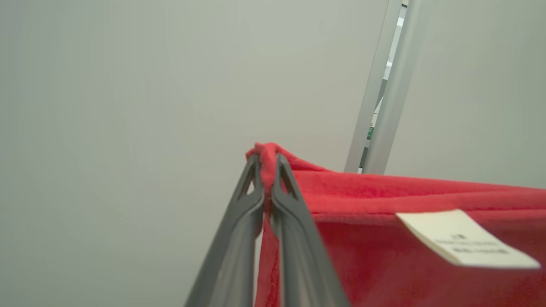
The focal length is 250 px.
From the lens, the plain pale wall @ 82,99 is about 35.8 centimetres away.
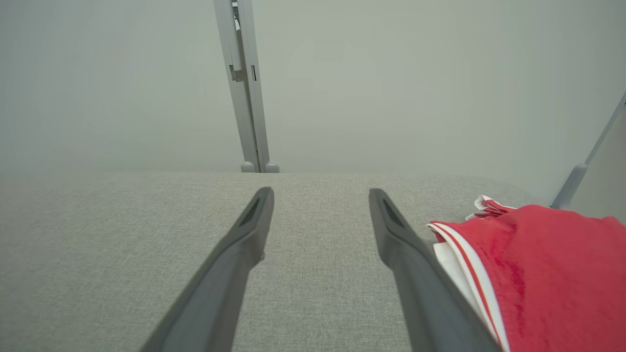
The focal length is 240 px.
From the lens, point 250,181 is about 40.6 centimetres away.
